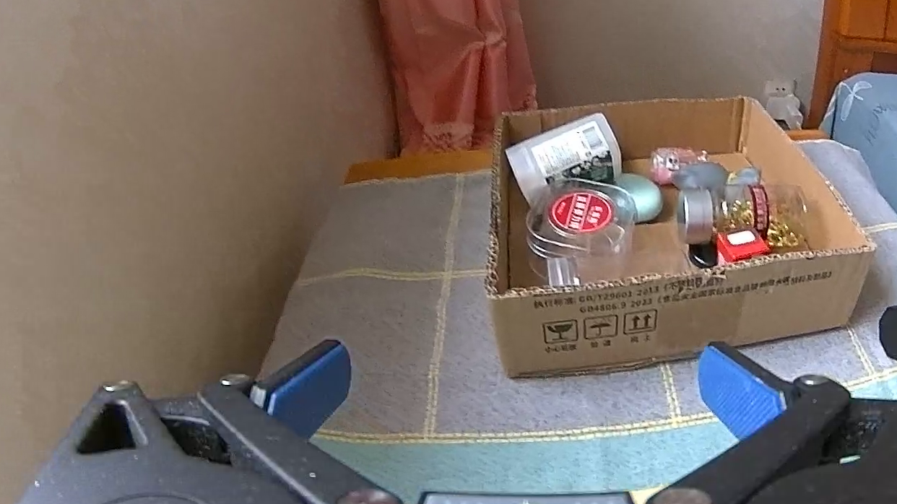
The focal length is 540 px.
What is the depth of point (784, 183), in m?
0.431
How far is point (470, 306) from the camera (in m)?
0.399
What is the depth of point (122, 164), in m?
0.290
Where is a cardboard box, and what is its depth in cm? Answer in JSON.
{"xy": [669, 312], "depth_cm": 30.9}
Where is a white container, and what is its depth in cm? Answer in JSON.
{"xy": [581, 149], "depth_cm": 40.7}
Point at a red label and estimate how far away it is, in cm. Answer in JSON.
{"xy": [581, 211], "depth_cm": 38.3}
